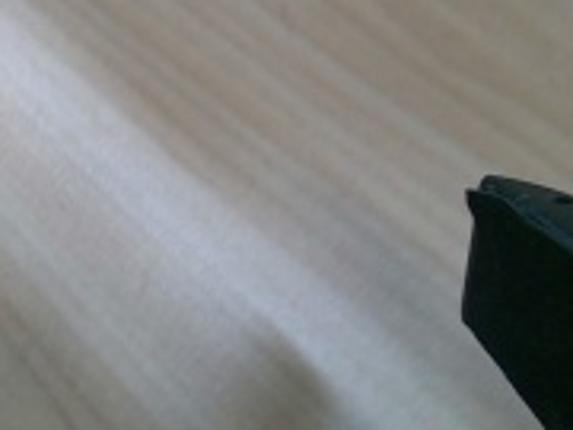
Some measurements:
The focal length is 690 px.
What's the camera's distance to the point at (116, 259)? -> around 121 millimetres
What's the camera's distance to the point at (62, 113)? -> around 127 millimetres
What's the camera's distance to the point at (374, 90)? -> around 158 millimetres
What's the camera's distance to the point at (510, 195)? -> around 95 millimetres
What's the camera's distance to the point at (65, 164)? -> around 124 millimetres
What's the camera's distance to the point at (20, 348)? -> around 109 millimetres
